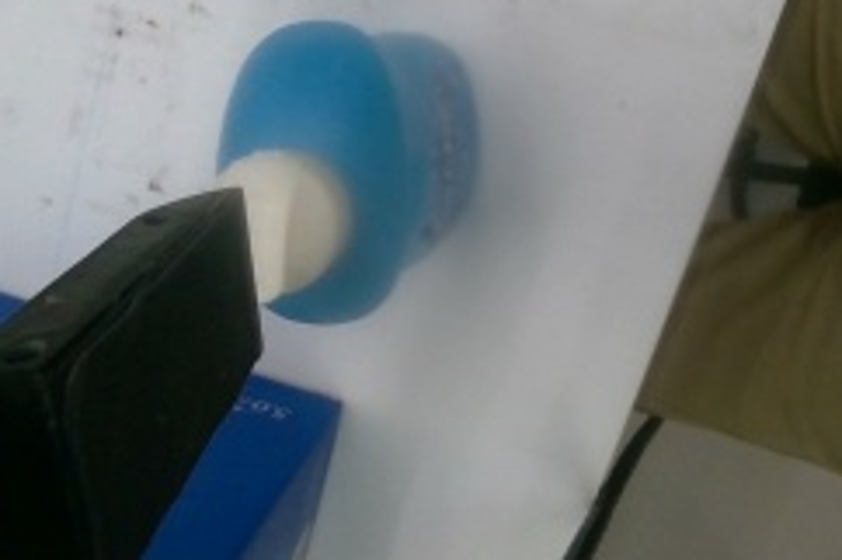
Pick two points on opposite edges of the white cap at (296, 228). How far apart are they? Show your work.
Actual span ≈ 3.1 cm
Edges: (270, 152), (314, 280)
Span in the image = √((314 - 270)² + (280 - 152)²) = 135 px
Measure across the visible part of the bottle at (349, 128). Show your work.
Actual span ≈ 7.9 cm
Edges: (349, 26), (349, 318)
Span in the image = 318 - 26 = 292 px
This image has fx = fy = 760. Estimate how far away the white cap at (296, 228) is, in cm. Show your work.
Distance from the camera = focal length · actual span / span in the image = 760 · 3.1 / 135 = 17.5 cm
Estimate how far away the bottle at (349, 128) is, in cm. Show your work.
Distance from the camera = focal length · actual span / span in the image = 760 · 7.9 / 292 = 20.6 cm
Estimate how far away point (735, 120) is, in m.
0.35
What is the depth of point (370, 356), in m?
0.38
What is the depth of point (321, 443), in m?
0.35
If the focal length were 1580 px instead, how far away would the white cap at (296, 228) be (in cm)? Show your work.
Distance from the camera = focal length · actual span / span in the image = 1580 · 3.1 / 135 = 36.3 cm
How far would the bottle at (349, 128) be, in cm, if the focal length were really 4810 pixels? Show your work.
Distance from the camera = focal length · actual span / span in the image = 4810 · 7.9 / 292 = 130.1 cm
